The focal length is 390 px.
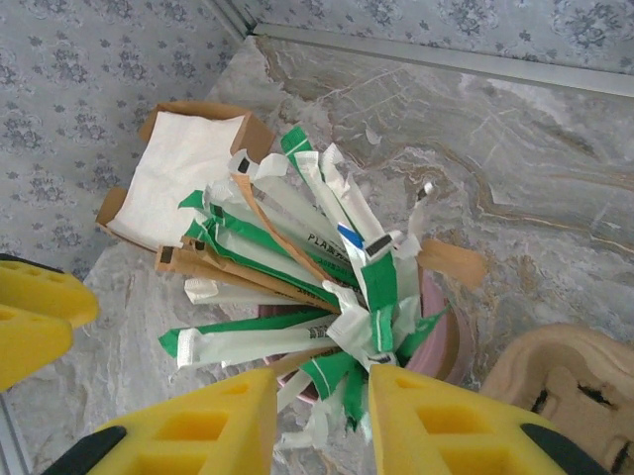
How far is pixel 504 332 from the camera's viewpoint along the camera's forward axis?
0.311 metres

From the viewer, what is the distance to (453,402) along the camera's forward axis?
0.071 meters

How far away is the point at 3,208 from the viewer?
1.824 ft

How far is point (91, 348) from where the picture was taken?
0.550m

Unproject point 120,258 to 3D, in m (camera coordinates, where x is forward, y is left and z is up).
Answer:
(0.593, 0.305, -0.032)

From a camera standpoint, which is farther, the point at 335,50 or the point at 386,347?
the point at 335,50

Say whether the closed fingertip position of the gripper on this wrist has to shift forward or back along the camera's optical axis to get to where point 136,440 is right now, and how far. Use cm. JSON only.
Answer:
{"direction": "back", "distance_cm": 3.3}

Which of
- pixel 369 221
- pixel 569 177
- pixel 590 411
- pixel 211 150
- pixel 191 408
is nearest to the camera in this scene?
pixel 191 408

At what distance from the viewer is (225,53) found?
699 mm

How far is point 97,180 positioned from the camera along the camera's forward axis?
2.079ft

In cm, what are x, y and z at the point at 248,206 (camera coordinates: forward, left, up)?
(20.1, 3.6, 1.6)

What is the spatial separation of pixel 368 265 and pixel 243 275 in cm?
10.1

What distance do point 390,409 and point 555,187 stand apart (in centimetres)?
33.3

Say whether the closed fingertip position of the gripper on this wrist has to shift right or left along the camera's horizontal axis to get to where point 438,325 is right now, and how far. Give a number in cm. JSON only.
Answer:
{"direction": "right", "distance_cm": 6.6}

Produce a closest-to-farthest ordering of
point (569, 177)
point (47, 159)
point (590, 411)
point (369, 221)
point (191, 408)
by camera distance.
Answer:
1. point (191, 408)
2. point (369, 221)
3. point (590, 411)
4. point (569, 177)
5. point (47, 159)

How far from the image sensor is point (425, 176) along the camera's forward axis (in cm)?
39.5

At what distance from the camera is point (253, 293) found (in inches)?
9.11

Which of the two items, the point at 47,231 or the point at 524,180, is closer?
the point at 524,180

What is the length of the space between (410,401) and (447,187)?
1.104ft

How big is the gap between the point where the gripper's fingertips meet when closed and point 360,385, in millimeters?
66

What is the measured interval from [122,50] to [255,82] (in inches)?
8.12

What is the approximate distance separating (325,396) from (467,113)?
352 millimetres

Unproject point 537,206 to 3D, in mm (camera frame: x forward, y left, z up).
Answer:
(333, -190, 27)

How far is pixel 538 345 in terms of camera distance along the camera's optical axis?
226mm

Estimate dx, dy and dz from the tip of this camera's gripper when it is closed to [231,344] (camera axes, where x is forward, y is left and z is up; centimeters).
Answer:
(8.2, 4.0, -1.3)

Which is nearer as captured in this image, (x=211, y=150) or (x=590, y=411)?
(x=590, y=411)

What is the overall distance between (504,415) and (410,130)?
394 millimetres
